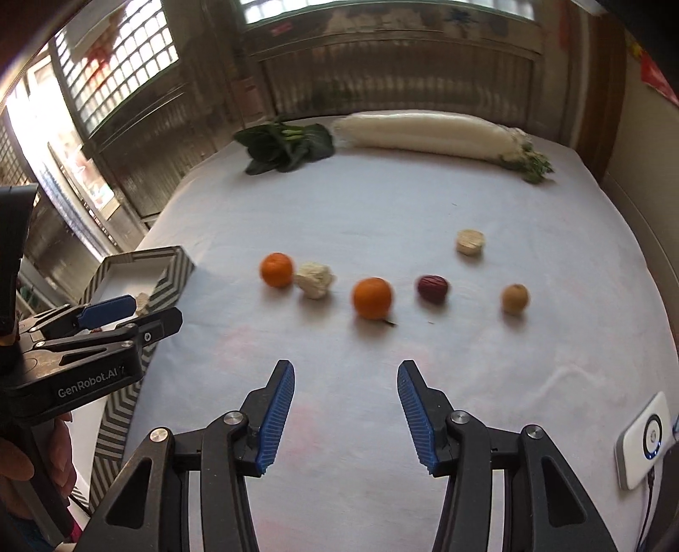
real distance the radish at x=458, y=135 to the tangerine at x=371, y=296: 29.5 cm
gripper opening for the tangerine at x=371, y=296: 2.9 cm
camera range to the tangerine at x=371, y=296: 18.8 cm
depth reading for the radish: 29.2 cm
